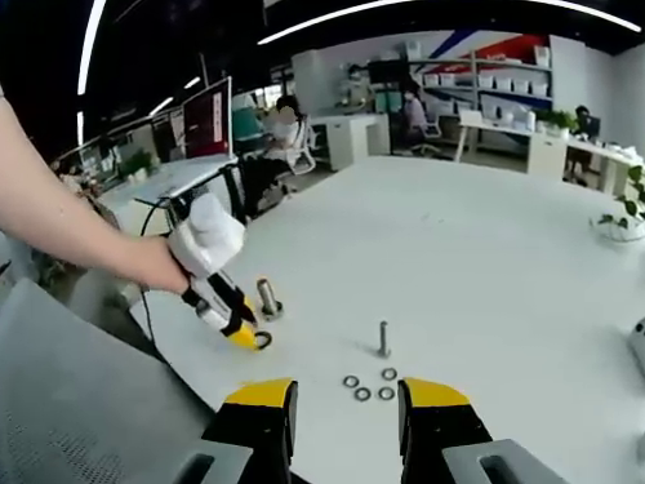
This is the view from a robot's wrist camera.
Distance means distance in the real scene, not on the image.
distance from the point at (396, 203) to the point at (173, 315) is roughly 23.9 in
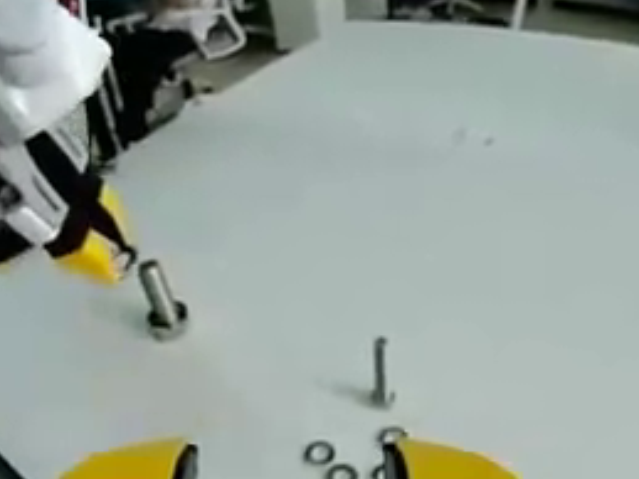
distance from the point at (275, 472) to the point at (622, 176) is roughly 19.0 in
